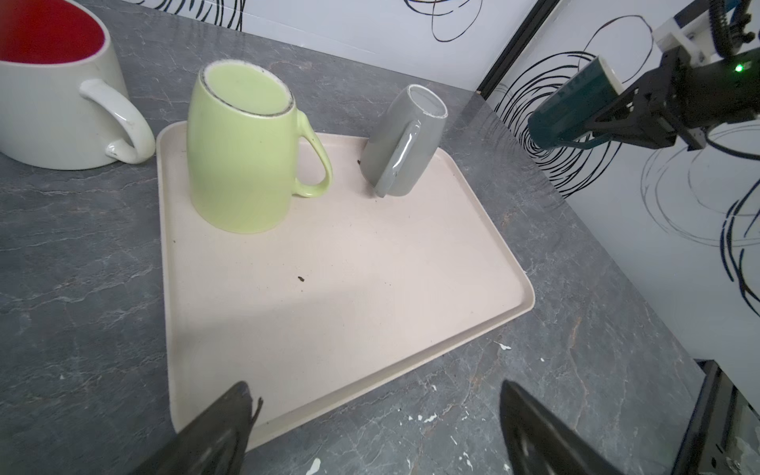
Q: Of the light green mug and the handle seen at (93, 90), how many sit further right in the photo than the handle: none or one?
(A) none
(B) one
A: (B) one
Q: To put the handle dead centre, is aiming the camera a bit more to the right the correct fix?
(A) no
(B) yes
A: (A) no
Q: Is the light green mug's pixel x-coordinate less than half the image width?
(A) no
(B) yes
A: (B) yes
